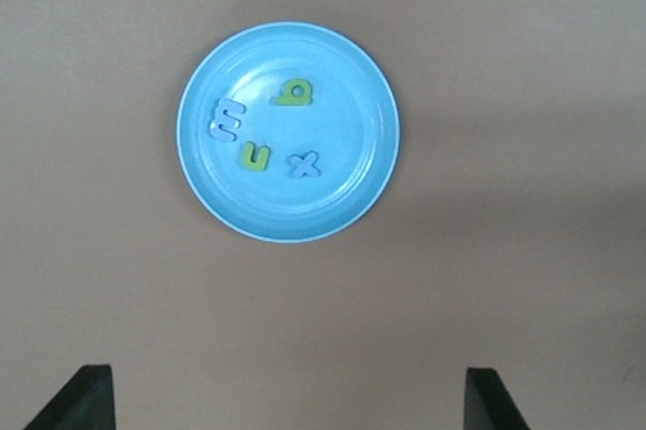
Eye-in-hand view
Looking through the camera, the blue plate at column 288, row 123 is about 0.553m away.
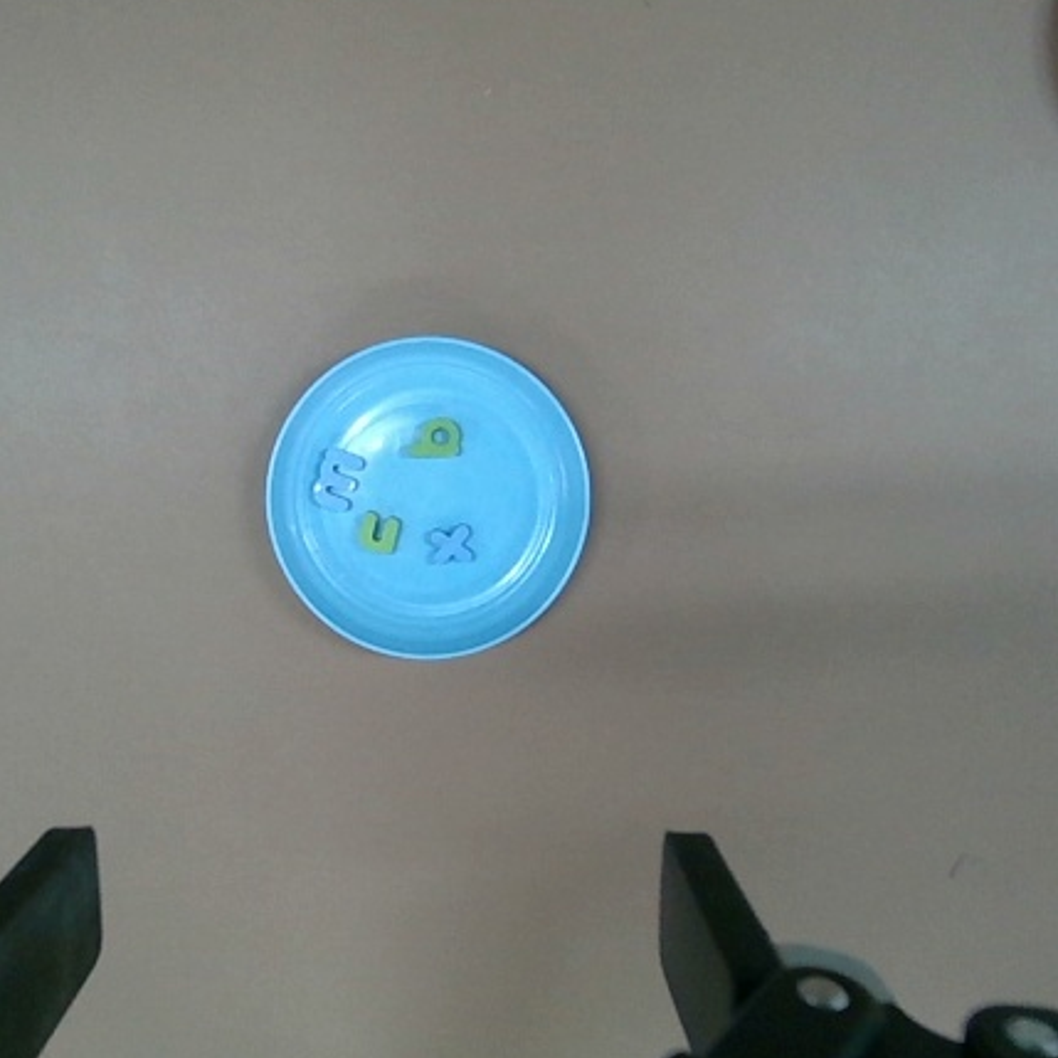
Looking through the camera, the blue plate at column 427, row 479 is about 0.607m away.
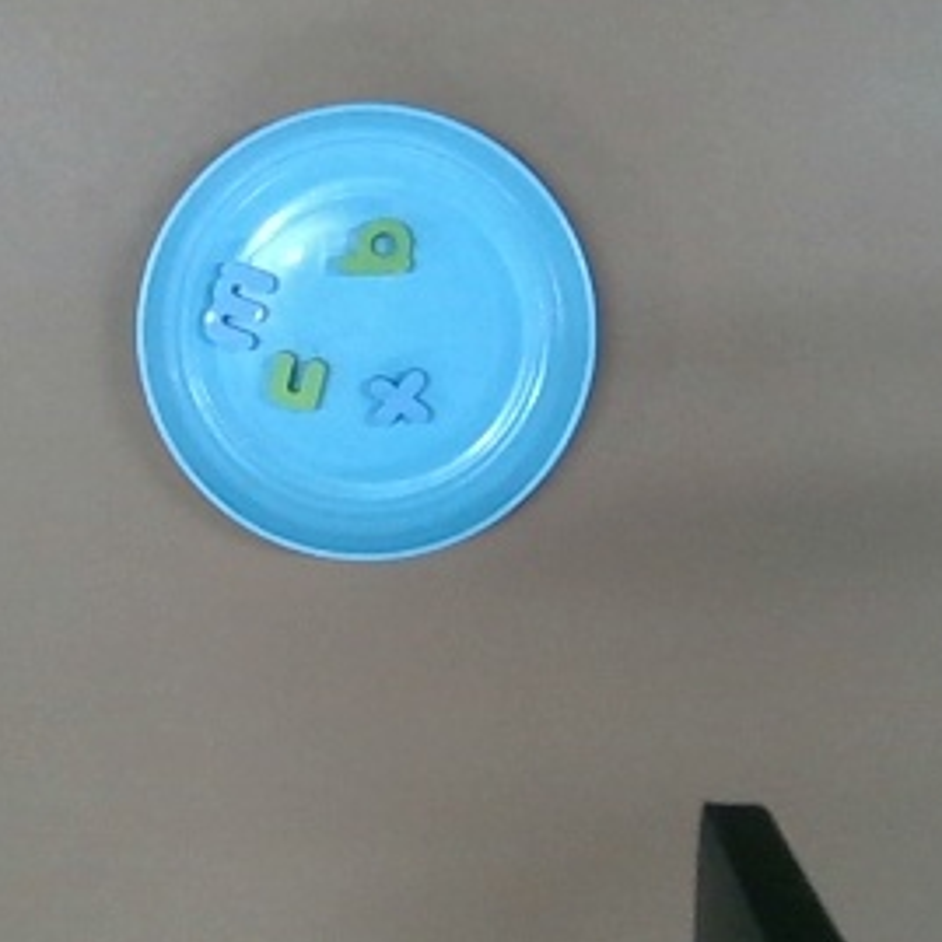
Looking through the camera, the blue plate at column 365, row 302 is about 0.609m away.
